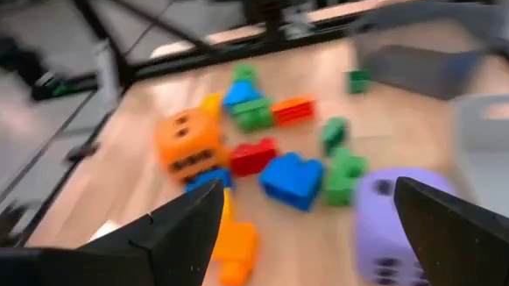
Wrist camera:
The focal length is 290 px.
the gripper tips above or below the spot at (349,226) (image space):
Above.
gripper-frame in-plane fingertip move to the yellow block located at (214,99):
129 mm left / 55 mm down.
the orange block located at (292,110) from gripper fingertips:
327 mm.
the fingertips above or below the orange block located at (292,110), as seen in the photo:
Below.
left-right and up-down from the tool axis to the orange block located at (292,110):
6 mm right / 55 mm down.
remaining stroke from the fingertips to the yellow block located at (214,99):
399 mm.
